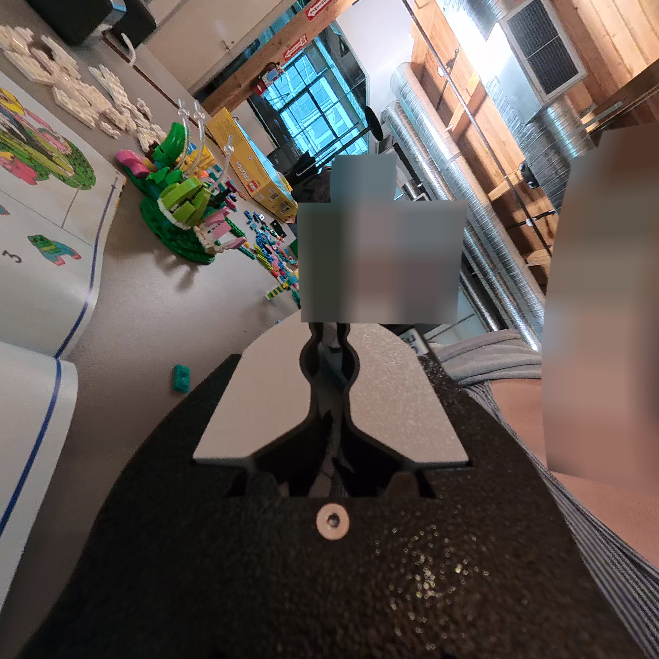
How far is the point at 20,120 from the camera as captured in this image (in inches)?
6.44

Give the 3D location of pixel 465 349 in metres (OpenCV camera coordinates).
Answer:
(0.200, 0.030, 0.406)

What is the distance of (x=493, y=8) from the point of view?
2.107 m

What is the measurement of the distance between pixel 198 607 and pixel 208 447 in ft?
0.098

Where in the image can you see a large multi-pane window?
[313, 107]

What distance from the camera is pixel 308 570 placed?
0.044 m

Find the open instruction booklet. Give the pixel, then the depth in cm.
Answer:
[43, 221], 13.5 cm

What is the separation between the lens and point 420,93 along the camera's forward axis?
4267 millimetres

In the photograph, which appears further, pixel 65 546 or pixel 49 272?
pixel 49 272

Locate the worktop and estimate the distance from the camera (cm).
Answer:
(160,321), 17.5 cm

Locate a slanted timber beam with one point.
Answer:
(285, 49)

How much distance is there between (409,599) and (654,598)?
216 mm

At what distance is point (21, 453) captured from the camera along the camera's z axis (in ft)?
0.247

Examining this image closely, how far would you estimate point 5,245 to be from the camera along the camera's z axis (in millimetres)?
106

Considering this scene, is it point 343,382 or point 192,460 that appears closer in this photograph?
point 192,460

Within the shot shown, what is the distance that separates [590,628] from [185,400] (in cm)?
9.0

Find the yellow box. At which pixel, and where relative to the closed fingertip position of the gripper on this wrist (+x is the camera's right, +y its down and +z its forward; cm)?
(249, 171), offset (-18.1, -34.8, 48.1)

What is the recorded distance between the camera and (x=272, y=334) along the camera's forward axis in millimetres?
105

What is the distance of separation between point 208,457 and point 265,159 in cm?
85.1

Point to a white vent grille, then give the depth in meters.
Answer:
[542, 46], 1.984 meters

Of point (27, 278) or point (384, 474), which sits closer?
point (384, 474)

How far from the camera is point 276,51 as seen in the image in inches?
115.02

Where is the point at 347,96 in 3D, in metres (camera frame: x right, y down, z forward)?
(0.306, -3.944, 4.690)
